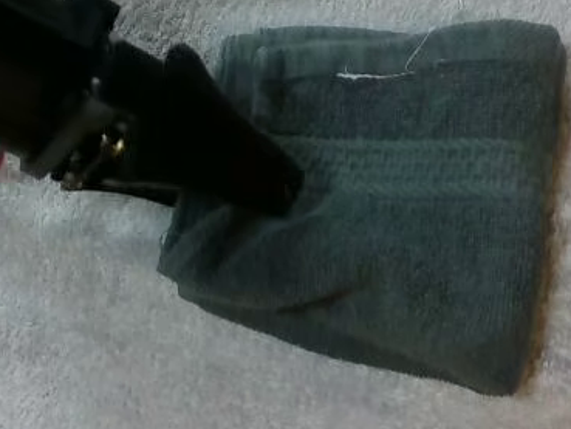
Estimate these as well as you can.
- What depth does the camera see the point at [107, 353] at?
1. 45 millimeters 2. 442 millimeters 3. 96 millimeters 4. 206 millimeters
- 2
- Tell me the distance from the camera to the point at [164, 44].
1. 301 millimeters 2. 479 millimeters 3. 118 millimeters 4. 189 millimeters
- 2
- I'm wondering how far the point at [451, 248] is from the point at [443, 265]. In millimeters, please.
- 8 millimeters
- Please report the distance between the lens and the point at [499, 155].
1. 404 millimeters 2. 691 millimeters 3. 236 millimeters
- 1
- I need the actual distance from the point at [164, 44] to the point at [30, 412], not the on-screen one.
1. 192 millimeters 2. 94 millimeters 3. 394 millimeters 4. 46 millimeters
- 1
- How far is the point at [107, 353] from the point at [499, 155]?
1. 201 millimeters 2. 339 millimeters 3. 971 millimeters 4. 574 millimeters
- 1
